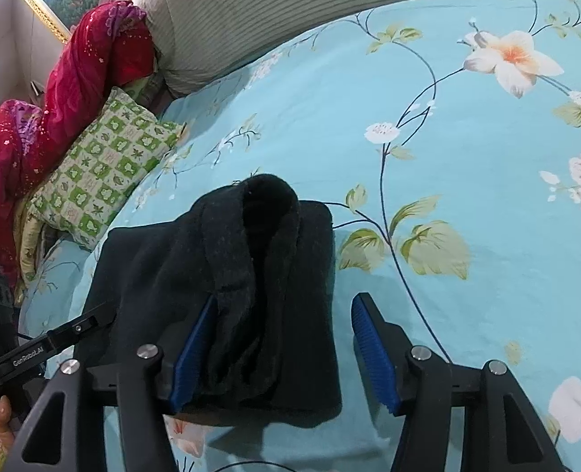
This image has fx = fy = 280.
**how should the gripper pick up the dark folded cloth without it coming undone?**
pinch it firmly through several layers and lift slowly so the folds stay together.

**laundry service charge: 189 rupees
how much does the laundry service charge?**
189 rupees

**Straight-line distance, the spot @ (250, 290) to the point at (149, 250) (cm)? Leave out the unit.**
11.3

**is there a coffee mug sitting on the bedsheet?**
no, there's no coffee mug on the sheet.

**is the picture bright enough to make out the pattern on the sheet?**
yes, it's bright enough to see the flowers and leaves clearly.

